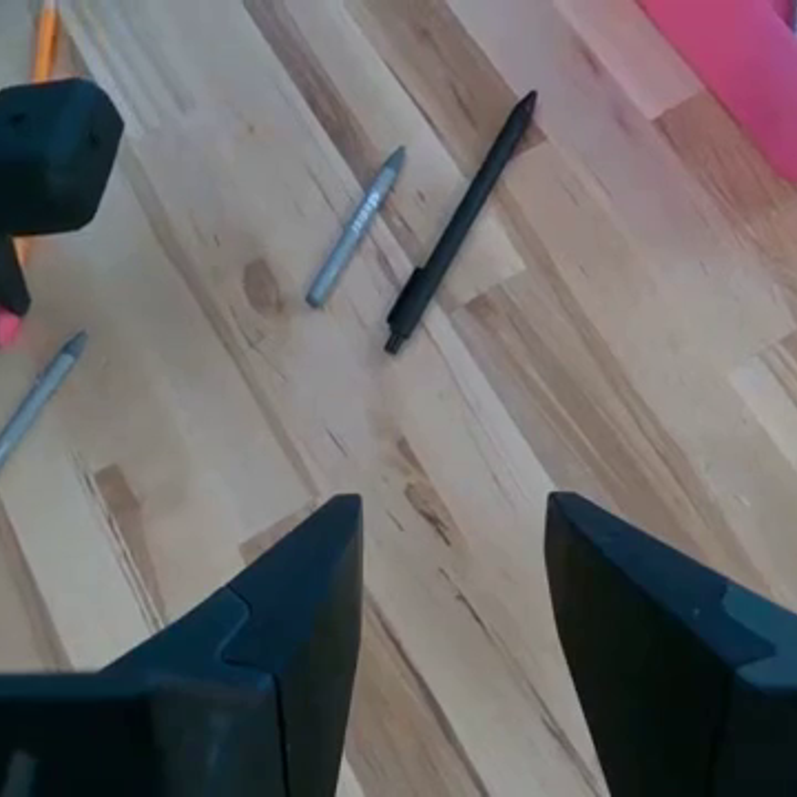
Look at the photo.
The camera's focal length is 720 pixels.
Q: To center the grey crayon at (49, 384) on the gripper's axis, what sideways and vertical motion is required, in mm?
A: 176 mm to the left / 57 mm down
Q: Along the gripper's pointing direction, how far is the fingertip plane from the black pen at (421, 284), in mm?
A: 231 mm
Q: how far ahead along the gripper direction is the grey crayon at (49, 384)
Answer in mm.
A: 225 mm
